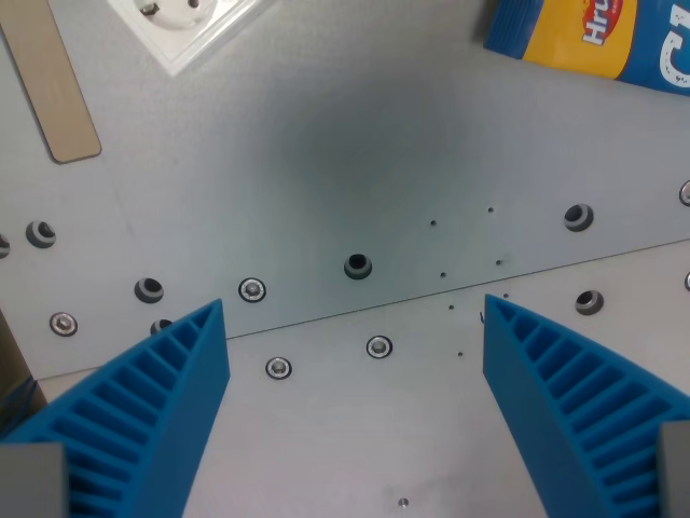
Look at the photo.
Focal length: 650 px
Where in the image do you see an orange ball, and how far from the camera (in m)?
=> I can't find the orange ball in this picture.
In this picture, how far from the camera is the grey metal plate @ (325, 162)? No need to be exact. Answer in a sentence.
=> It's roughly 0.40m from the lens.
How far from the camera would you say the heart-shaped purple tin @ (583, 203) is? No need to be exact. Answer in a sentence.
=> I don't see any heart-shaped purple tin in this image.
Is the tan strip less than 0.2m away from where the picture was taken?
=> no
